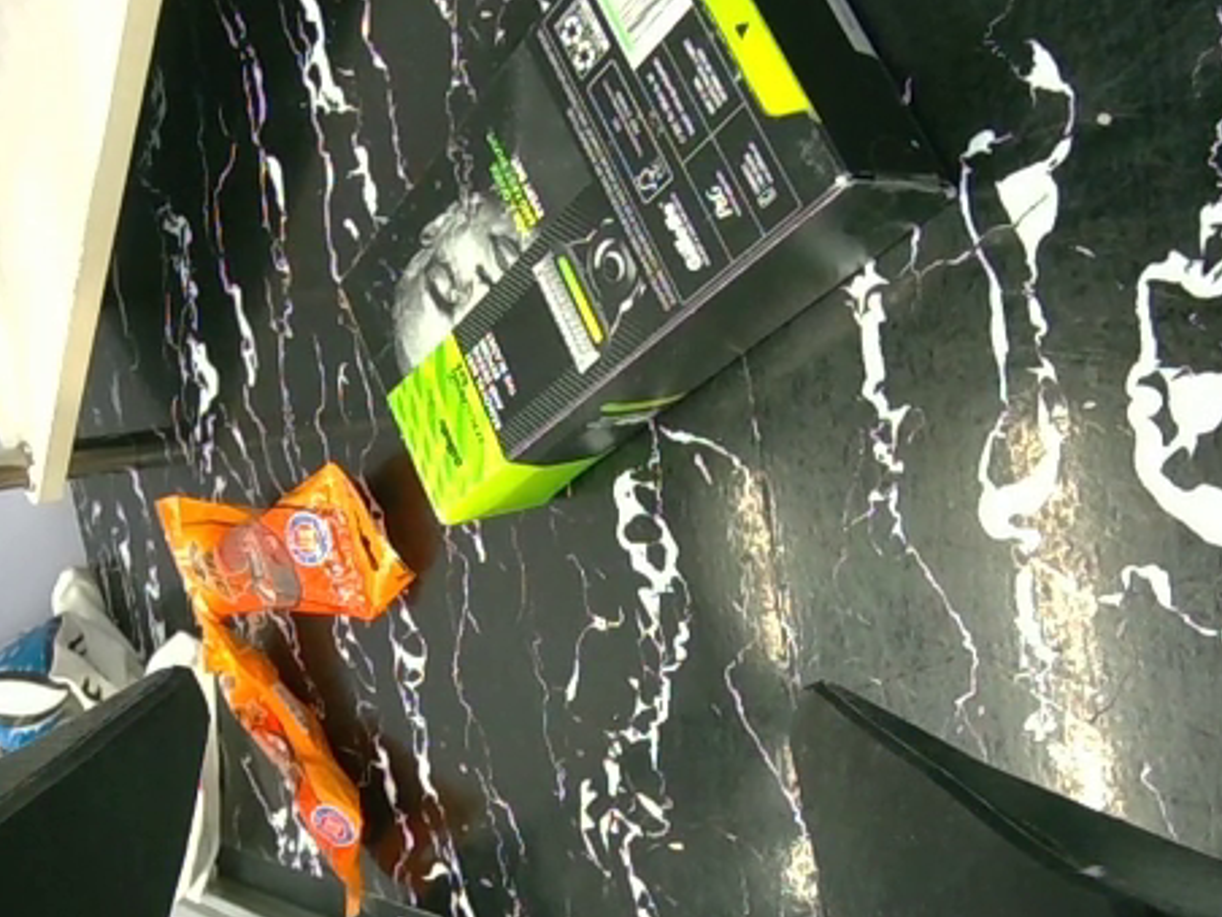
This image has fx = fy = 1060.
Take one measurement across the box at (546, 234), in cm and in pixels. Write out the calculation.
Actual size: about 18.2 cm
Endpoints: (376, 361), (847, 12)
Size in pixels = sqrt((847 - 376)^2 + (361 - 12)^2) = 586 px
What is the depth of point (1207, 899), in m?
0.07
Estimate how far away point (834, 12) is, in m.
0.27
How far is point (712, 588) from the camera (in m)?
0.35
